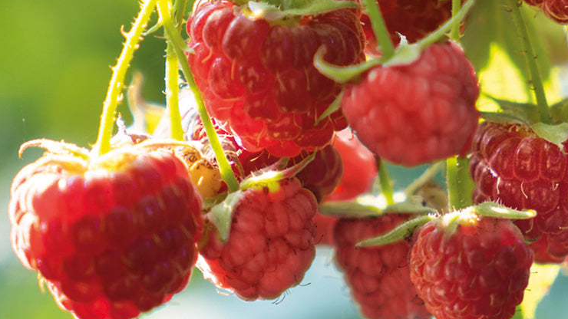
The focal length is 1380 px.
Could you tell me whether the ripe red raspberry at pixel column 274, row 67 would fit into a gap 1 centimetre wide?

Nope

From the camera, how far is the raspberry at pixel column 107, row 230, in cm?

15.5 centimetres

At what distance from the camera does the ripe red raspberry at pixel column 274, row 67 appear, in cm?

16.3 centimetres

